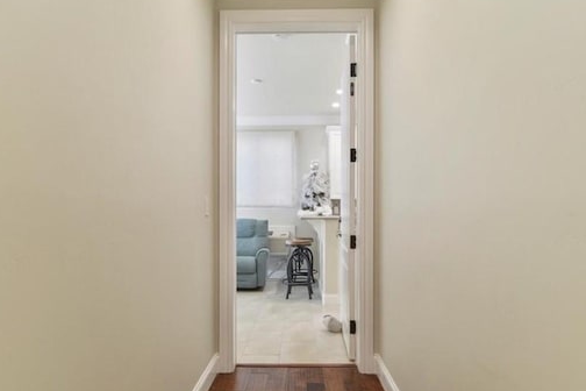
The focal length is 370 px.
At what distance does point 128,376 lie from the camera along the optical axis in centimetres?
119

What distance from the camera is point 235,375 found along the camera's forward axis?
2.35 m

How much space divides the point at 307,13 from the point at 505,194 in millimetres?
1947

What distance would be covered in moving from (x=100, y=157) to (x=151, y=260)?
493 millimetres

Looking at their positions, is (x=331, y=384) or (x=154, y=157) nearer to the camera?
(x=154, y=157)

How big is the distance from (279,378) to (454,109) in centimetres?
190

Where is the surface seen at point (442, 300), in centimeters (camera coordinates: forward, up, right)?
(134, -39, 55)

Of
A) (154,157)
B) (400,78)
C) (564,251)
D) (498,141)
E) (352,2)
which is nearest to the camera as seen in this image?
(564,251)

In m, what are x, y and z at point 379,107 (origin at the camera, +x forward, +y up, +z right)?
(2.37, 0.55, 0.55)

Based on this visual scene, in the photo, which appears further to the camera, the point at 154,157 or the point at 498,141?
the point at 154,157

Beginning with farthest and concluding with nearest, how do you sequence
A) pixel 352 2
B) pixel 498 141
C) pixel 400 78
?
1. pixel 352 2
2. pixel 400 78
3. pixel 498 141

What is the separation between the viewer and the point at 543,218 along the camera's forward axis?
0.79 metres

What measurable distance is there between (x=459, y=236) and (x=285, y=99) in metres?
4.59

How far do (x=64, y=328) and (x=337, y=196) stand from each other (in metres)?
5.55

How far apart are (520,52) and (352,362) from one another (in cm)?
223

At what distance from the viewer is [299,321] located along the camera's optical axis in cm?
353

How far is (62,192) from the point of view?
2.84 ft

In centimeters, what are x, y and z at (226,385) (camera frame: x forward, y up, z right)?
(221, -117, -41)

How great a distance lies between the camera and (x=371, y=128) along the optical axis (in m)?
2.38

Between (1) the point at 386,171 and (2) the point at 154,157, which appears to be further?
(1) the point at 386,171

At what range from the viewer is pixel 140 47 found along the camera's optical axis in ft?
4.31

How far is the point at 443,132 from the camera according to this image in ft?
4.42

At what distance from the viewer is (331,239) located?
3.90 meters
